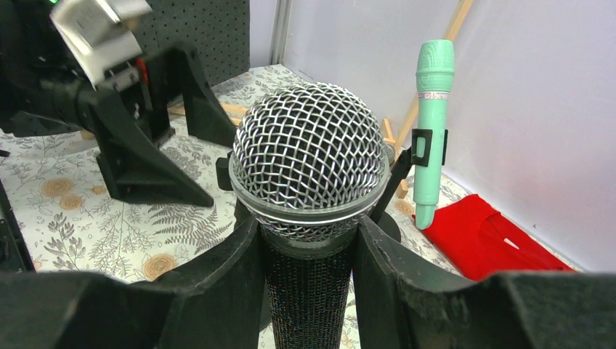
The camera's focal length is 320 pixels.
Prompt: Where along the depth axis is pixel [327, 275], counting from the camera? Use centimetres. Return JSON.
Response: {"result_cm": 12.2}

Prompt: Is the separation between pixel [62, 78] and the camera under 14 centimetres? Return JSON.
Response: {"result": false}

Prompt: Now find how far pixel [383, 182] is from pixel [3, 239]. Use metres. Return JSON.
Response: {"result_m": 0.504}

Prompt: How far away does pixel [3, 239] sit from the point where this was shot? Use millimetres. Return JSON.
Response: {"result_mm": 388}

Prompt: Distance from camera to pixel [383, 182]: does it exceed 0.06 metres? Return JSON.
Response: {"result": true}

